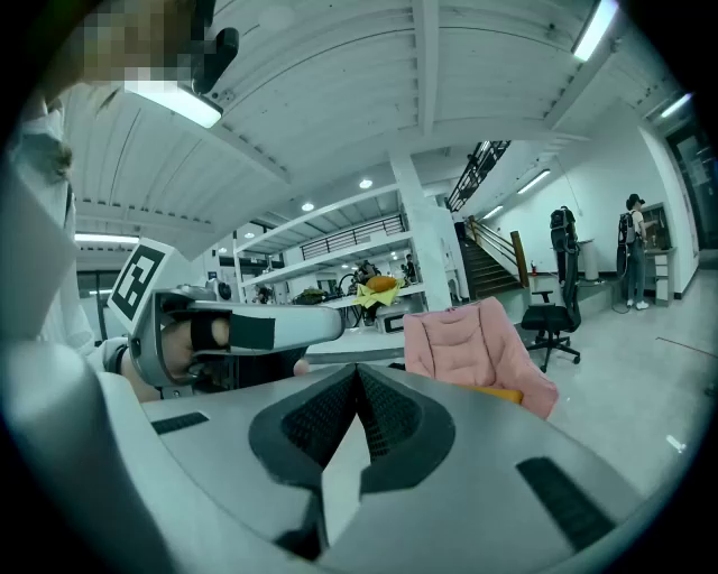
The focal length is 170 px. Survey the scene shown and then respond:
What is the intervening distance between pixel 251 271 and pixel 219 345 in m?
6.156

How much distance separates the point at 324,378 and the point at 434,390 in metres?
0.057

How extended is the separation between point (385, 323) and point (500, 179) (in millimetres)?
4450

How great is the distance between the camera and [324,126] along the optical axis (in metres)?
1.431

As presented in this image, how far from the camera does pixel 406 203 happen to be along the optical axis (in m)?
1.255

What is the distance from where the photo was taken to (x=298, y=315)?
102mm

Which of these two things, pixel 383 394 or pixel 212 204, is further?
pixel 212 204

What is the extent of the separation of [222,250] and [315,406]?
622.2 cm

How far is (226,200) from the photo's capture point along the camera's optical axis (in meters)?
2.093

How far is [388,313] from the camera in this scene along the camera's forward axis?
1554mm

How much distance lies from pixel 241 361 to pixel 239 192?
2.931 metres

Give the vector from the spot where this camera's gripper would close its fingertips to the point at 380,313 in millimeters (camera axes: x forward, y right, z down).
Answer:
(1468, 223, 236)

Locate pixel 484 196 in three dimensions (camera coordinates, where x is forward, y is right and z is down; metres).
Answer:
(3.764, 3.500, -2.393)

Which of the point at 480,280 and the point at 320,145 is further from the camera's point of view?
the point at 480,280

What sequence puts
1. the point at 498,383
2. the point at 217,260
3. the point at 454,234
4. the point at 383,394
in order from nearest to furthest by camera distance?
the point at 383,394, the point at 498,383, the point at 454,234, the point at 217,260

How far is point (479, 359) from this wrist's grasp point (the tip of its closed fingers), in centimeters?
108.3

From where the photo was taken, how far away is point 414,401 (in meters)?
0.060

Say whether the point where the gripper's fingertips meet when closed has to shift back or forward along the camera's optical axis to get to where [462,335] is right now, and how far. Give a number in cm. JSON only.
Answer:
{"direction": "forward", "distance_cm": 81.3}

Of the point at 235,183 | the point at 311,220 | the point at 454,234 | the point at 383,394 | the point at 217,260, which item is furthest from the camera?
the point at 217,260

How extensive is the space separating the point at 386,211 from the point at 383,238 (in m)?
0.642

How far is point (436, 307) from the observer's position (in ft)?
5.328

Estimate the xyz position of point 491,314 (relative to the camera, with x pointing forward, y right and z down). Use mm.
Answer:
(861, 811, 192)

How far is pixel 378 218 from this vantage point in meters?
1.925

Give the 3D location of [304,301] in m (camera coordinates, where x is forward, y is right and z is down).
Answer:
(1.878, -0.609, 0.208)

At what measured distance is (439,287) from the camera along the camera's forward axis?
161.5cm

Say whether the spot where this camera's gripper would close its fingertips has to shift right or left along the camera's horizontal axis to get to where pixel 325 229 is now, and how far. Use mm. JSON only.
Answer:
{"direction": "left", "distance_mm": 370}

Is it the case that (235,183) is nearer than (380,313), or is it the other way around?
(380,313)
